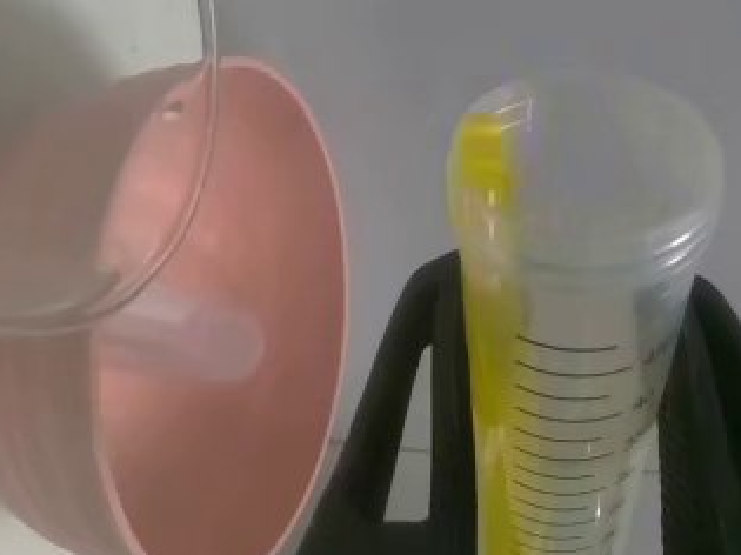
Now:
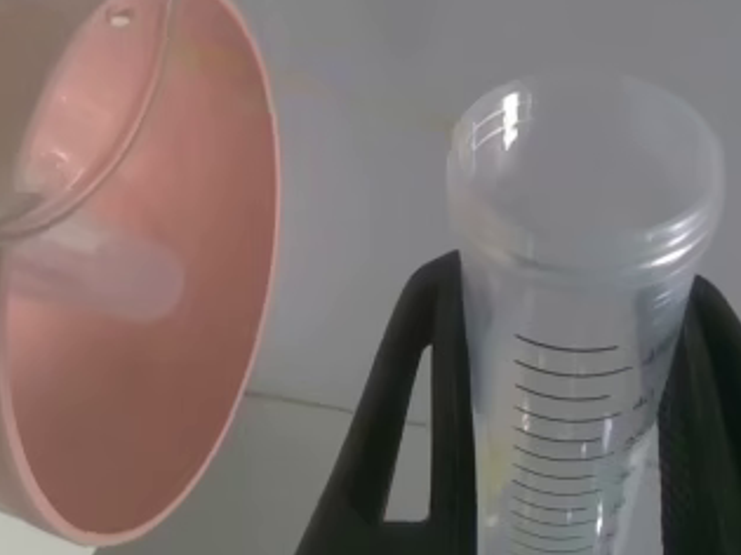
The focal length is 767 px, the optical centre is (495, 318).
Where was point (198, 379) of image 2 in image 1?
[284, 432]
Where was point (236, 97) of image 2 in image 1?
[294, 163]
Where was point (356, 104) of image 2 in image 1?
[410, 153]
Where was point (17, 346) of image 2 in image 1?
[118, 416]
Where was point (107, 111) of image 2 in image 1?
[178, 191]
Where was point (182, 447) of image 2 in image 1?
[273, 498]
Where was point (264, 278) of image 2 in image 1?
[337, 330]
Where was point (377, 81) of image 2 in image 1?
[427, 129]
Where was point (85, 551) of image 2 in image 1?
out of view
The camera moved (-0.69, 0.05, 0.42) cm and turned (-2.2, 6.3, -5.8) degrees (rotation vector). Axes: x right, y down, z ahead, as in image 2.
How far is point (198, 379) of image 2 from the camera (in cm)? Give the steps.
In image 1: (284, 432)
Lens distortion: small
Without the rotation = (284, 432) rotated by (2.2, -6.3, 5.8) degrees = (182, 379)
Parallax in x = 182 − 198 = -16 px
Pixels from centre = 182 − 495 = -313 px
Depth = (focal length × move right − pixels from centre × move ahead) ÷ parallax = (767 × (-0.69) − (-313) × 0.42) ÷ (-16) = (-529.23 − (-131.46)) ÷ (-16) = -397.77 ÷ (-16) = 24.9 cm
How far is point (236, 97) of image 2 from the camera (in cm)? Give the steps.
In image 1: (294, 163)
Lens distortion: small
Without the rotation = (294, 163) rotated by (2.2, -6.3, 5.8) degrees = (218, 101)
Parallax in x = 218 − 236 = -18 px
Pixels from centre = 218 − 495 = -277 px
Depth = (focal length × move right − pixels from centre × move ahead) ÷ parallax = (767 × (-0.69) − (-277) × 0.42) ÷ (-18) = (-529.23 − (-116.34)) ÷ (-18) = -412.89 ÷ (-18) = 22.9 cm
